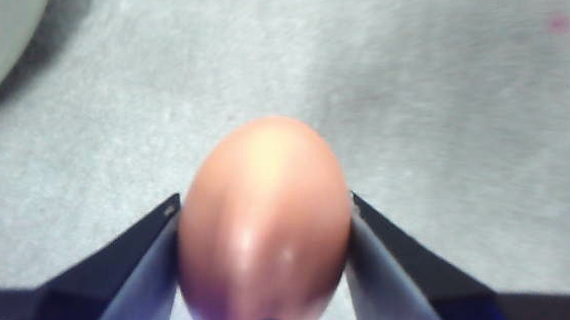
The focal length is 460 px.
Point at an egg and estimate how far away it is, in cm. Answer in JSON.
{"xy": [265, 219], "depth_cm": 9.9}
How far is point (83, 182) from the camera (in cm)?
24.7
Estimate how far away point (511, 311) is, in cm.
6.6
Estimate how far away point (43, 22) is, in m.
0.26
